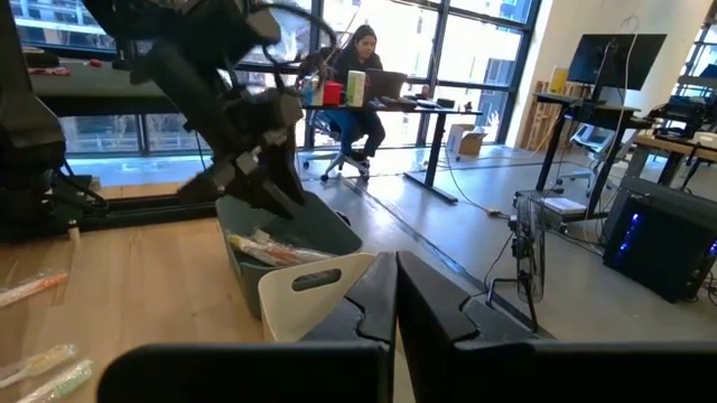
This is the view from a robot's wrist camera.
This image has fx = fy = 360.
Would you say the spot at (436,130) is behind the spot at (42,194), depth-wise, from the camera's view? yep
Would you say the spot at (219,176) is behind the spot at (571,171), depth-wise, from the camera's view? nope
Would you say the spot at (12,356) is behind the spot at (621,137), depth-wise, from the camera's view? nope
